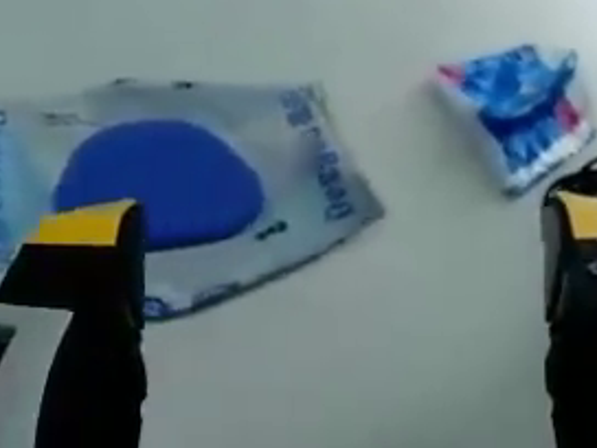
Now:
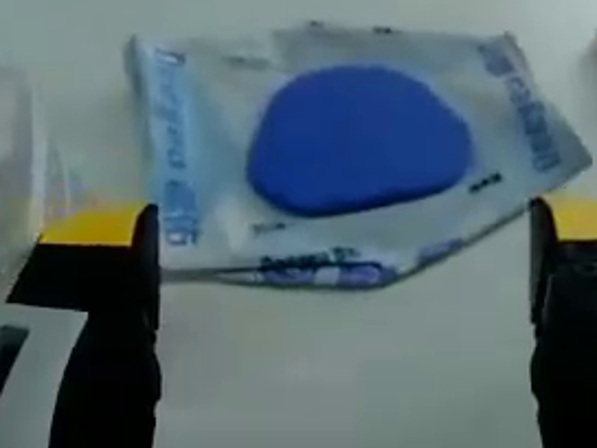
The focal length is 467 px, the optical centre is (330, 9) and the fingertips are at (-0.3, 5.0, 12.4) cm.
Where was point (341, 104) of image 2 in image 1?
[138, 156]
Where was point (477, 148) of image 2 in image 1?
[266, 197]
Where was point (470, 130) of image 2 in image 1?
[261, 180]
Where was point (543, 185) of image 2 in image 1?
[334, 234]
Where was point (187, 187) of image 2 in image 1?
[3, 226]
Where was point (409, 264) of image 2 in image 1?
[186, 303]
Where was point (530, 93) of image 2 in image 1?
[326, 143]
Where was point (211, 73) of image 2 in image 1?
[29, 129]
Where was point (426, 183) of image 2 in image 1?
[212, 230]
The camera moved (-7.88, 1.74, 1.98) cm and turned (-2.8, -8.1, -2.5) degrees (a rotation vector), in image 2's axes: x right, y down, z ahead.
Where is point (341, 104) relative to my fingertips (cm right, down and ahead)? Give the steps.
Match in image 1: (138, 156)
Lens distortion: too large to triangulate
Depth by eye ≈ 22.1 cm
Right of the camera = (x - centre x) × depth / focal length = (341 - 330) × 22.1 / 467 = 0.5 cm
Down from the camera = (y - centre y) × depth / focal length = (104 - 9) × 22.1 / 467 = 4.5 cm
Offset = (right, down, depth) - fingertips = (0.5, 4.5, 22.1) - (-0.3, 5.0, 12.4) = (0.8, -0.5, 9.7) cm
Between the fingers? no
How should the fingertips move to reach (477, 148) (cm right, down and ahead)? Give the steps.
Match in image 1: (266, 197)
Lens distortion: too large to triangulate
Depth by eye ≈ 22.1 cm
Right of the camera ≈ 7.4 cm
Down from the camera ≈ 7.0 cm
Offset = (right, down, depth) - fingertips = (7.4, 7.0, 22.1) - (-0.3, 5.0, 12.4) = (7.7, 2.0, 9.7) cm
Between the fingers? no
